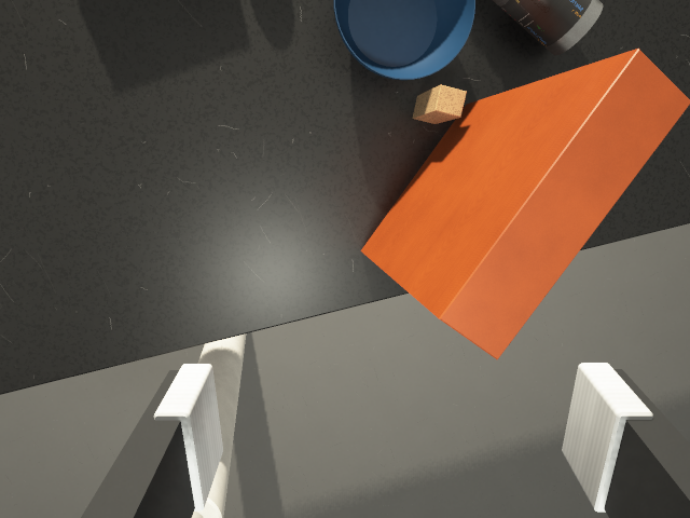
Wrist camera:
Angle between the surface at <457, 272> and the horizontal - 90°
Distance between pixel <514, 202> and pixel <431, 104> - 20 centimeters
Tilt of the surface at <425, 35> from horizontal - 0°
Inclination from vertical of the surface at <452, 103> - 90°
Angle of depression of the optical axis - 76°
